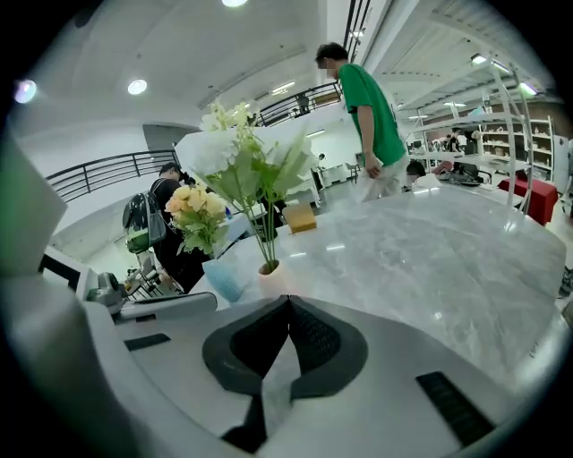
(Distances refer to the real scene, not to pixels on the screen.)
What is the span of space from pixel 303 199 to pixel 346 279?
315.4cm

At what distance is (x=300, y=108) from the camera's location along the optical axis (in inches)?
144.08

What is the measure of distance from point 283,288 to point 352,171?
17.100 feet

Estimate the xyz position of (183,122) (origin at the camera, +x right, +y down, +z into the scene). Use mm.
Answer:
(-3904, -3949, 3365)

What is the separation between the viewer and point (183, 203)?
24.5 centimetres

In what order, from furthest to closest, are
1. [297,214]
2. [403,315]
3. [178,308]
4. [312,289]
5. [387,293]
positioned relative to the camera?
[297,214], [312,289], [387,293], [403,315], [178,308]

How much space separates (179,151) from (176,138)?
3.086 feet

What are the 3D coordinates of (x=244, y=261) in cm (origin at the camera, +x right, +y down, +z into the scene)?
(-17.0, 11.5, 48.8)

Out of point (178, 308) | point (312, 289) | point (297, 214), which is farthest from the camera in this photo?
point (297, 214)

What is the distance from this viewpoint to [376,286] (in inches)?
8.41

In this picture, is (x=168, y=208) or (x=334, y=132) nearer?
(x=168, y=208)

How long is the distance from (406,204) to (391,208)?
68 millimetres

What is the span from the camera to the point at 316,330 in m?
0.070

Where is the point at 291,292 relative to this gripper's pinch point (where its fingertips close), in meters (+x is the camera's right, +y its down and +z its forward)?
(0.009, 0.028, 0.064)

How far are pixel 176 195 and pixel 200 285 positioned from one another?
360mm

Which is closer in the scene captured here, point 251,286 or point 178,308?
point 178,308

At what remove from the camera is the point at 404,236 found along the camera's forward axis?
292 mm

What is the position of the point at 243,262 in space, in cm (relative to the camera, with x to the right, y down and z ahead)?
(-17.2, 11.8, 48.3)

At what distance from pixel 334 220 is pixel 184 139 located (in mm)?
5158

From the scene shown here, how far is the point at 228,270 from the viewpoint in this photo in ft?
1.004

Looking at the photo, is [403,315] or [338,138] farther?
[338,138]

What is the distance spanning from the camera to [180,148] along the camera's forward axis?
3.219 meters

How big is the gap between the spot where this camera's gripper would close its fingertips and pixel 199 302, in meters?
0.100

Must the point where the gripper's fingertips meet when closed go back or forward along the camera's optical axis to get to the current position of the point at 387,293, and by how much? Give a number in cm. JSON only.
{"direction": "forward", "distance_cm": 8.5}

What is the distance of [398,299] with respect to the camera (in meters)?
0.173

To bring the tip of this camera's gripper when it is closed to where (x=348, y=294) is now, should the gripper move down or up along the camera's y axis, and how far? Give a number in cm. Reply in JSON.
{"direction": "down", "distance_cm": 6.4}

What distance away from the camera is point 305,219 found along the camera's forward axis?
0.556 m
